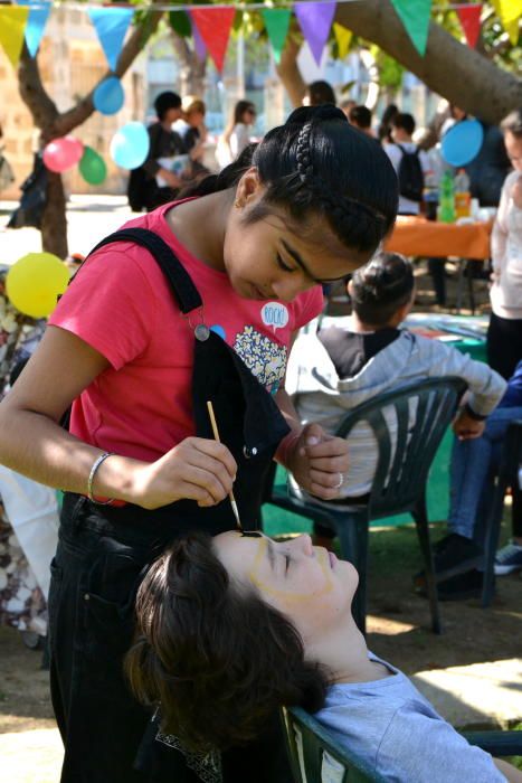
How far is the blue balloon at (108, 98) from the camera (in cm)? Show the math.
Edges: (108, 76), (108, 116)
Real span ≈ 30.8 cm
Apparent span = 116 - 76 = 40 px
Focal length ≈ 1140 px
Distance from the camera = focal length · real span / apparent span = 1140 · 30.8 / 40 = 877.8 cm
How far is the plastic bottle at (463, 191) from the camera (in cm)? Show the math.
Edges: (462, 168), (462, 219)
Real span ≈ 40.3 cm
Apparent span = 219 - 168 = 51 px
Distance from the camera = focal length · real span / apparent span = 1140 · 40.3 / 51 = 900.8 cm
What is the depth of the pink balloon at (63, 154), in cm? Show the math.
Edges: (42, 154), (83, 154)
Real span ≈ 31.1 cm
Apparent span = 83 - 42 = 41 px
Distance from the camera = focal length · real span / apparent span = 1140 · 31.1 / 41 = 864.7 cm
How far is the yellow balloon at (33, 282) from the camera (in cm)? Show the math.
Edges: (37, 252), (37, 319)
Real span ≈ 21.1 cm
Apparent span = 319 - 252 = 67 px
Distance from the camera = focal length · real span / apparent span = 1140 · 21.1 / 67 = 359.0 cm
